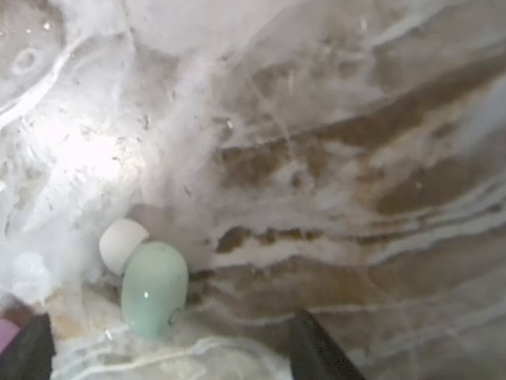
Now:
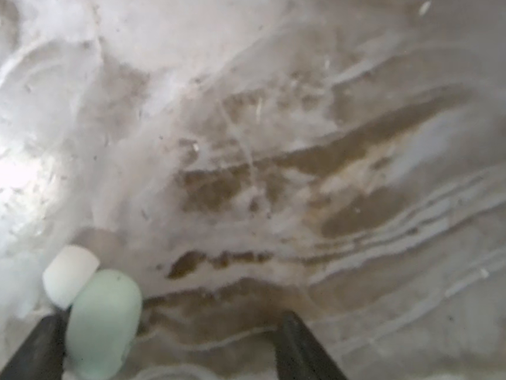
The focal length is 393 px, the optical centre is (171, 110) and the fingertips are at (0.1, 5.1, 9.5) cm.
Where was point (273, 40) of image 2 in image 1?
[299, 8]
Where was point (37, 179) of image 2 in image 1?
[93, 161]
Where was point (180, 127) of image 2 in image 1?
[212, 106]
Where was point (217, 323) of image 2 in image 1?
[270, 300]
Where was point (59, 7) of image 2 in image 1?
[94, 5]
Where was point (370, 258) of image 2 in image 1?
[441, 238]
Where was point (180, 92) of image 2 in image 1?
[209, 71]
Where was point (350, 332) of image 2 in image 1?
[424, 321]
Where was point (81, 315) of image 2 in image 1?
[130, 283]
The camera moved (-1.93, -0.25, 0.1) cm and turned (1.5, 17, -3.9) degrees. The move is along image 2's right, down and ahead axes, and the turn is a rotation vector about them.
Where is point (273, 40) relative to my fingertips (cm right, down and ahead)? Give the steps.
In image 1: (299, 8)
Lens distortion: small
With the camera's turn undone = (299, 8) rotated by (-1.5, -17, 3.9) degrees = (184, 28)
Parallax in x = 184 - 273 = -89 px
Pixels from centre = 184 - 171 = 13 px
Depth = (focal length · move right - pixels from centre · move ahead) / parallax = (393 · (-1.93) - 13 · 0.1) / (-89) = (-758.49 - 1.3) / (-89) = -759.79 / (-89) = 8.5 cm
Right of the camera = (x - centre x) · depth / focal length = (273 - 171) · 8.5 / 393 = 2.2 cm
Down from the camera = (y - centre y) · depth / focal length = (40 - 110) · 8.5 / 393 = -1.5 cm
Offset = (right, down, depth) - fingertips = (2.2, -1.5, 8.5) - (0.1, 5.1, 9.5) = (2.1, -6.6, -1.0) cm
Between the fingers? no
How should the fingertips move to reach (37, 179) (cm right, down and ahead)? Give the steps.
In image 1: (93, 161)
Lens distortion: small
With the camera's turn undone = (93, 161) rotated by (-1.5, -17, 3.9) degrees = (-45, 168)
Parallax in x = -45 - 37 = -82 px
Pixels from centre = -45 - 171 = -216 px
Depth = (focal length · move right - pixels from centre · move ahead) / parallax = (393 · (-1.93) - (-216) · 0.1) / (-82) = (-758.49 - (-21.6)) / (-82) = -736.89 / (-82) = 9.0 cm
Right of the camera = (x - centre x) · depth / focal length = (37 - 171) · 9.0 / 393 = -3.1 cm
Down from the camera = (y - centre y) · depth / focal length = (179 - 110) · 9.0 / 393 = 1.6 cm
Offset = (right, down, depth) - fingertips = (-3.1, 1.6, 9.0) - (0.1, 5.1, 9.5) = (-3.2, -3.5, -0.5) cm
Between the fingers? no
